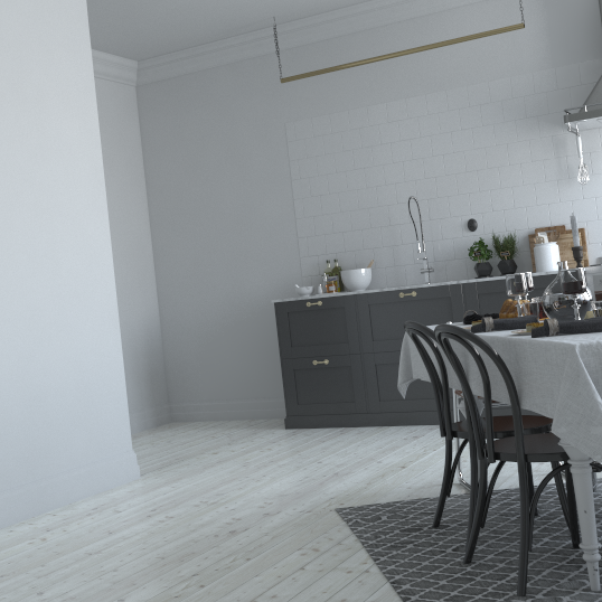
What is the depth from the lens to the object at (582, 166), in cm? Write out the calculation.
Edge pixels: (579, 133), (580, 183)
Physical span parallel to the image plane ≈ 37.0 cm
Span in pixels = √((580 - 579)² + (183 - 133)²) = 50 px
Focal length ≈ 990 px
Distance from the camera = focal length · physical span / span in pixels = 990 · 37.0 / 50 = 732.6 cm
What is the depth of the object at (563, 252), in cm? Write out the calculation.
Edge pixels: (529, 249), (586, 249)
Physical span parallel to the image plane ≈ 42.2 cm
Span in pixels = 586 - 529 = 57 px
Distance from the camera = focal length · physical span / span in pixels = 990 · 42.2 / 57 = 732.9 cm
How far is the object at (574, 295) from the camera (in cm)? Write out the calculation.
Edge pixels: (566, 268), (576, 320)
Physical span parallel to the image plane ≈ 18.5 cm
Span in pixels = √((576 - 566)² + (320 - 268)²) = 53 px
Distance from the camera = focal length · physical span / span in pixels = 990 · 18.5 / 53 = 345.6 cm
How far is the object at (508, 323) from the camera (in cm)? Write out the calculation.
Edge pixels: (471, 325), (537, 320)
Physical span parallel to the image plane ≈ 26.0 cm
Span in pixels = √((537 - 471)² + (325 - 320)²) = 66 px
Distance from the camera = focal length · physical span / span in pixels = 990 · 26.0 / 66 = 390.0 cm
